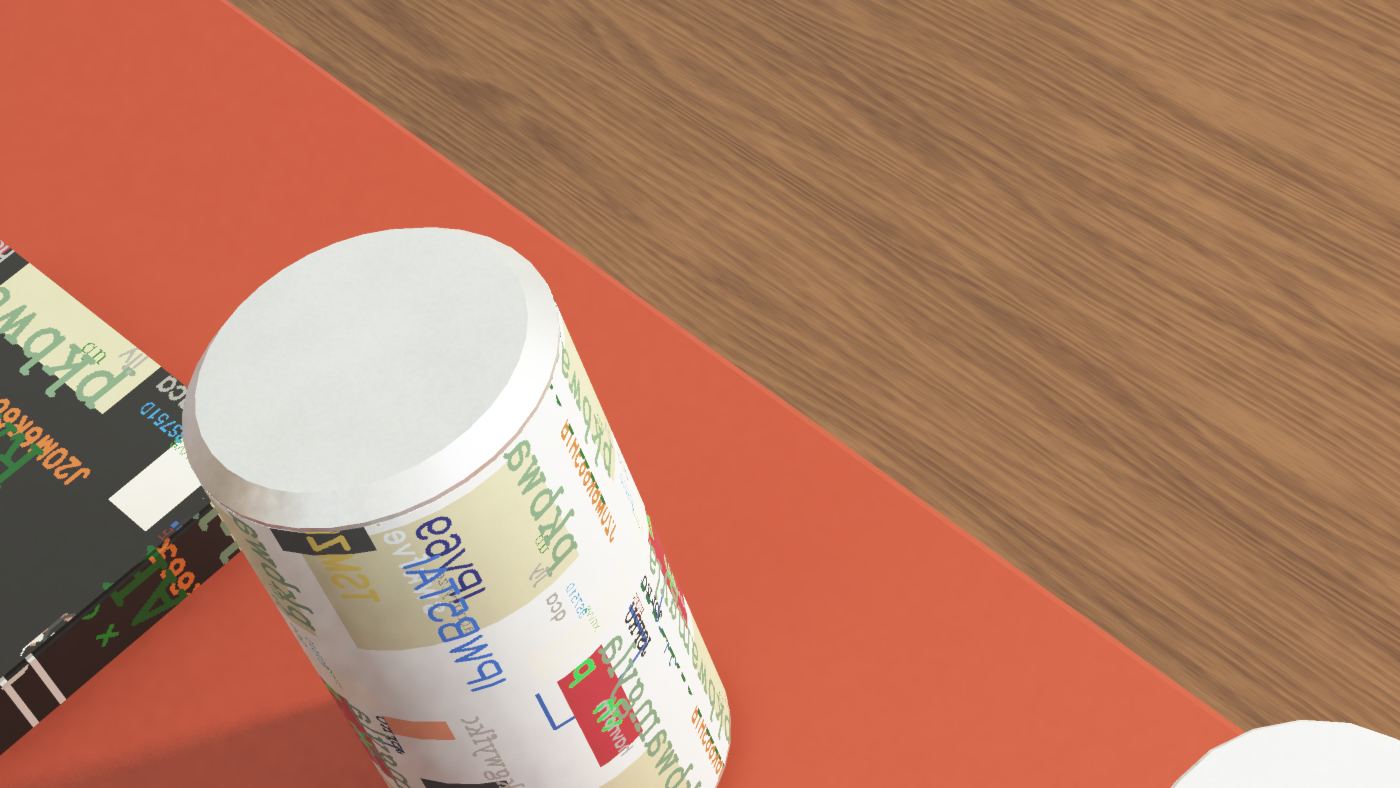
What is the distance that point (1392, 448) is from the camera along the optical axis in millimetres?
1302

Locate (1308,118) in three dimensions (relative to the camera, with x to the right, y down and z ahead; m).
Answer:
(0.329, -0.149, 1.462)

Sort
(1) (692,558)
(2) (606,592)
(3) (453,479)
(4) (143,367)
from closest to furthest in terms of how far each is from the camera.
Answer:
(3) (453,479) < (2) (606,592) < (1) (692,558) < (4) (143,367)

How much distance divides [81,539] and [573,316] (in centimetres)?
12.0

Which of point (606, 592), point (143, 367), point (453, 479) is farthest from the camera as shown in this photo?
point (143, 367)

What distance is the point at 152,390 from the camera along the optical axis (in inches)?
24.13

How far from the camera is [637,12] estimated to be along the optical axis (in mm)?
1672

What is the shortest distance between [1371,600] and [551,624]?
86.1 cm

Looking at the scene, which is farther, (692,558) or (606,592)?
(692,558)

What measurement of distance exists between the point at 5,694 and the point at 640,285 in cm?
95.8

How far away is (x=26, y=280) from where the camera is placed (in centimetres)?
65.0

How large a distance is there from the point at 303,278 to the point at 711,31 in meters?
1.198

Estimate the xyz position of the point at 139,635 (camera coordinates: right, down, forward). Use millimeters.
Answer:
(-121, 52, 586)

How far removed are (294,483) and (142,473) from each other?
175 millimetres

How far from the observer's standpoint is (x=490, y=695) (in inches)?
18.19

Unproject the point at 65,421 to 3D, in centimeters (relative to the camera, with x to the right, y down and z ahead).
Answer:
(-14.4, 0.6, 61.4)

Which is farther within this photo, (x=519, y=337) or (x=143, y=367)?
(x=143, y=367)

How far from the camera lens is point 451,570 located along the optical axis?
43.8cm

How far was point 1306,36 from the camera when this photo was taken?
150.4 centimetres

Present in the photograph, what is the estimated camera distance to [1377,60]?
1.478 metres

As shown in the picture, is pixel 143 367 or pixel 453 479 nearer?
pixel 453 479

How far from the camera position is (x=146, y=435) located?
1.980ft
